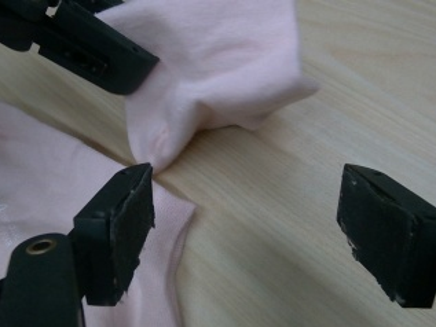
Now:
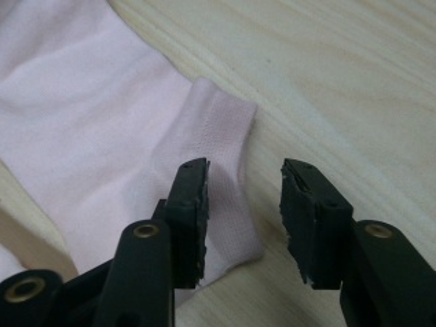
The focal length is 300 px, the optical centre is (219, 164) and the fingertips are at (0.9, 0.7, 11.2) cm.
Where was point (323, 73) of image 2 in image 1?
[349, 42]
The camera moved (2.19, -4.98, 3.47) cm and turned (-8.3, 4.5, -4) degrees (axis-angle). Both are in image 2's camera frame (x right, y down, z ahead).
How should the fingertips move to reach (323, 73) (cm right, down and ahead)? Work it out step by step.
Match in image 1: (349, 42)
Lens distortion: small
Corrected for the turn = (349, 42) rotated by (8.3, -4.5, 4) degrees = (340, 2)
Shift in y = 2 - 73 = -71 px
Pixels from centre = 2 - 164 = -162 px
Depth = (focal length · move down - pixels from centre · move ahead) / shift = (300 · (-4.98) - (-162) · 3.47) / (-71) = (-1494 - (-562.14)) / (-71) = -931.86 / (-71) = 13.1 cm
Right of the camera = (x - centre x) · depth / focal length = (323 - 219) · 13.1 / 300 = 4.5 cm
Down from the camera = (y - centre y) · depth / focal length = (73 - 164) · 13.1 / 300 = -4.0 cm
From the fingertips = (right, down, depth) - fingertips = (4.5, -4.0, 13.1) - (0.9, 0.7, 11.2) = (3.6, -4.7, 1.9) cm
Between the fingers? no
